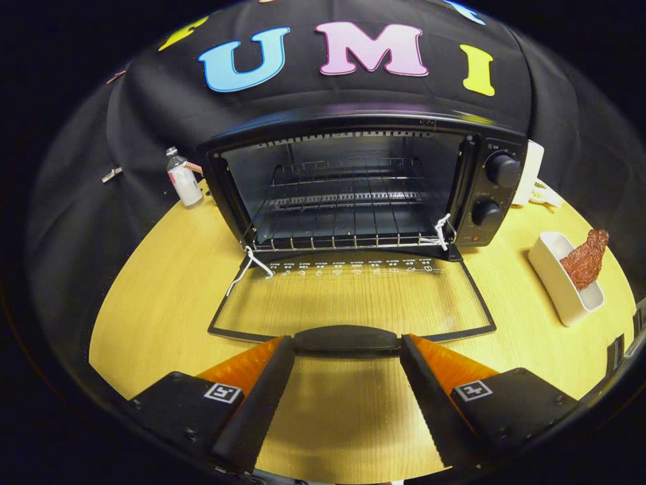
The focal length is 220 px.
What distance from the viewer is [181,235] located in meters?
0.407

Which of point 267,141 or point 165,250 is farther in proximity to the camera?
point 165,250

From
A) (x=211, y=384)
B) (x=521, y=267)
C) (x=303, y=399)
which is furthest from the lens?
(x=521, y=267)

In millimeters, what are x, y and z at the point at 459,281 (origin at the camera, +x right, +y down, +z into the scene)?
(160, 52, 222)

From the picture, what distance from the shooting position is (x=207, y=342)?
21.2cm

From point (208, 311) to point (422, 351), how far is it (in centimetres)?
25.4

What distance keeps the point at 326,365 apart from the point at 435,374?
12.7 cm

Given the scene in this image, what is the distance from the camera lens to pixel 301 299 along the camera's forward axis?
0.244 m

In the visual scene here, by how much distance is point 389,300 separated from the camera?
0.732 feet

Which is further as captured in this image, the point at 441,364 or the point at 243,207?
the point at 243,207

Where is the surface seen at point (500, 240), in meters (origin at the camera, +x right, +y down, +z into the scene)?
(0.269, -0.008, 0.257)

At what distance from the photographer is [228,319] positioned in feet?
0.769

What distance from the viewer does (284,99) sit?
1.863 feet

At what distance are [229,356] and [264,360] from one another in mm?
129

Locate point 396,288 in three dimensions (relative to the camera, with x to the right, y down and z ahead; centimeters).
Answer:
(8.3, 6.0, 23.4)

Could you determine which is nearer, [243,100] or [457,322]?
[457,322]

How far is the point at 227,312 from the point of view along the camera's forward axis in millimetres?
242

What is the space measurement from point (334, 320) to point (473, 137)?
24.7 cm

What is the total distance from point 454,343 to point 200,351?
0.283m

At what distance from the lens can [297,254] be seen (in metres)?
0.264

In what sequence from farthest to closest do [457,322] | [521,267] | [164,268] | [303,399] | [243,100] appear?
1. [243,100]
2. [164,268]
3. [521,267]
4. [457,322]
5. [303,399]

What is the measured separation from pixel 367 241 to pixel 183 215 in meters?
0.481

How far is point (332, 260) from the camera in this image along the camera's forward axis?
11.17 inches
